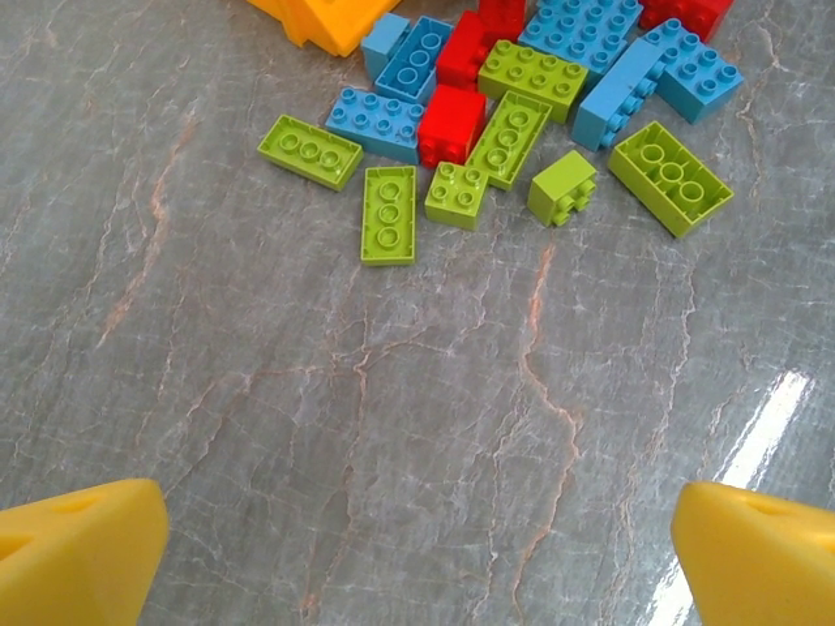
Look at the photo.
Question: Compute the real length of the lime green brick @ (656, 168). No need to be exact.
Answer: 0.06 meters

Question: How wide does the red lego brick @ (450, 129) measure? No need to be exact.
Answer: 0.03 meters

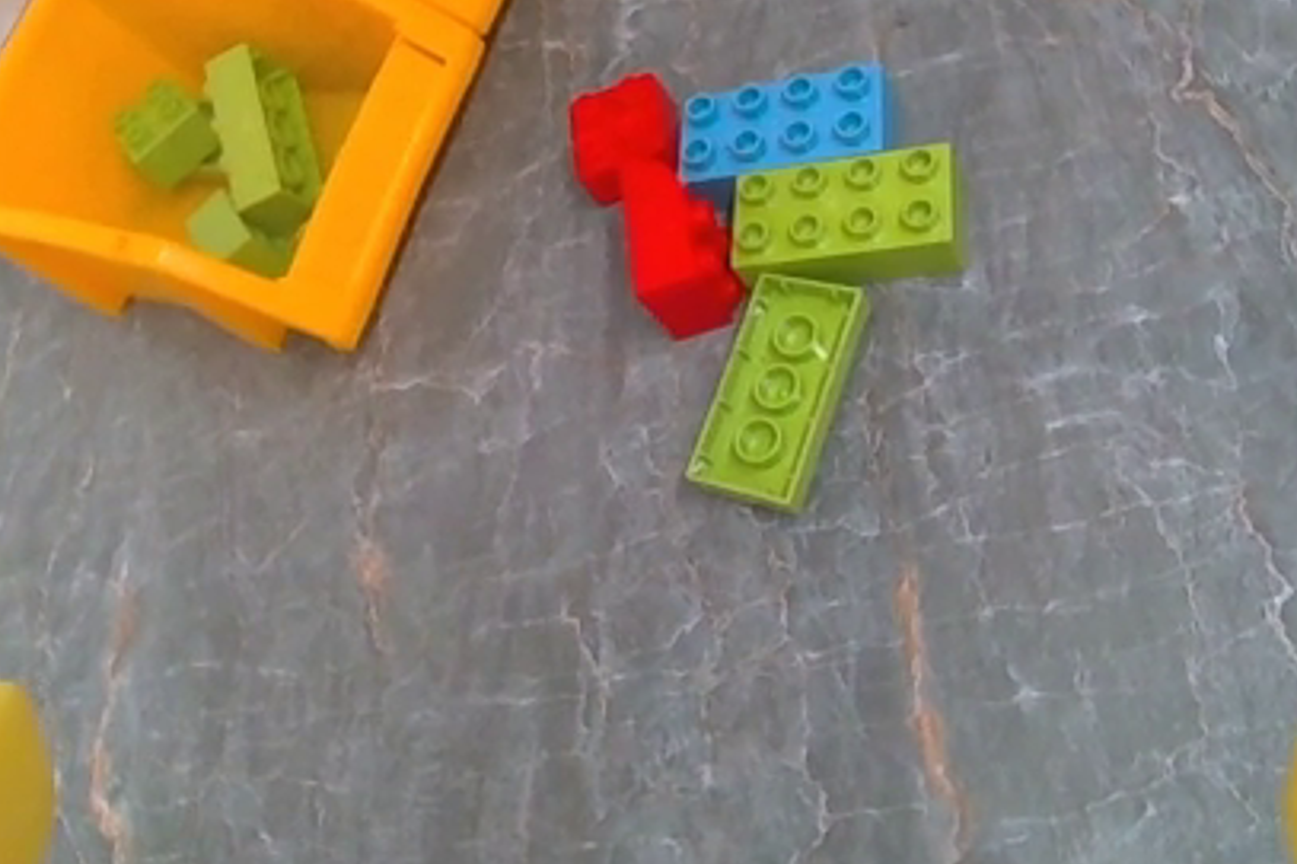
Question: Compute the real length of the lime green studded brick @ (772, 412). No need to be exact.
Answer: 0.06 meters

Question: How wide does the lime green studded brick @ (772, 412) measure? No need to be exact.
Answer: 0.03 meters

